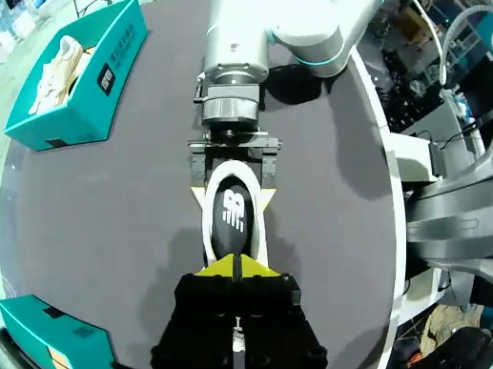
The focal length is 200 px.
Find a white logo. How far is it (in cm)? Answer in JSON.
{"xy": [233, 214], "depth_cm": 28.4}
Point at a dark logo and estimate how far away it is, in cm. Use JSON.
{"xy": [106, 78], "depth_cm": 29.4}
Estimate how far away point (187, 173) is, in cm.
33.9
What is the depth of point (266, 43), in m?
0.24
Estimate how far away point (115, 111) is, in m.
0.36
